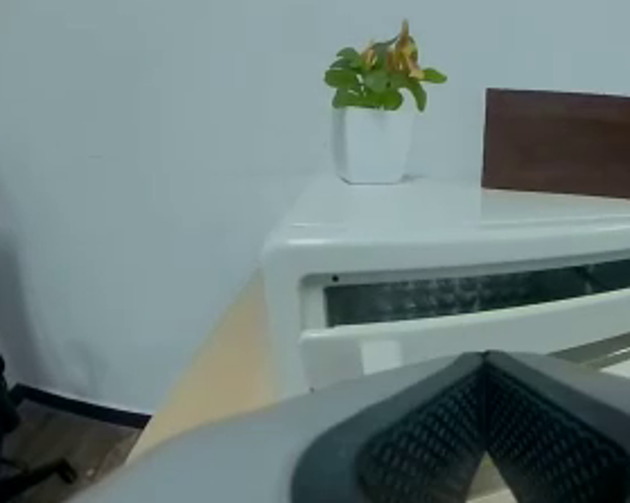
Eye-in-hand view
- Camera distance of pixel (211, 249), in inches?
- approximately 42.5 in
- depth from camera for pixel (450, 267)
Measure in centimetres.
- approximately 16.3 cm
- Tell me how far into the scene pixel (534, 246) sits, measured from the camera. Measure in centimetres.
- approximately 15.5 cm
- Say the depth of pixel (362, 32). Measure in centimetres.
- approximately 81.8 cm
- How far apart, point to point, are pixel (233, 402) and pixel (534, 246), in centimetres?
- approximately 42.2 cm
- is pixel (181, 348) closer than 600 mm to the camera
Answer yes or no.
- no
